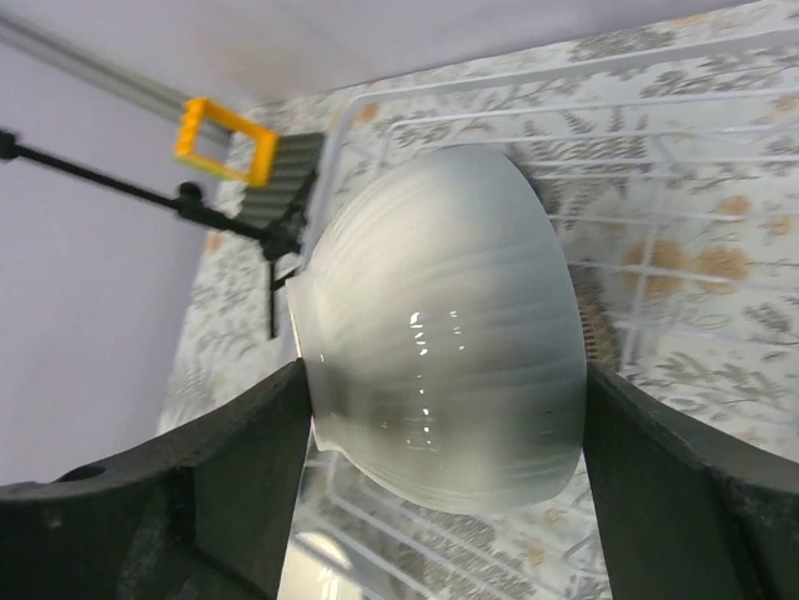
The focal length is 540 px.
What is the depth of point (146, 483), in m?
0.068
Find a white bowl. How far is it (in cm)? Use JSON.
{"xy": [433, 309], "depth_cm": 12.8}
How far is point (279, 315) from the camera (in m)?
0.587
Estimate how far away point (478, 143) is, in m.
0.459
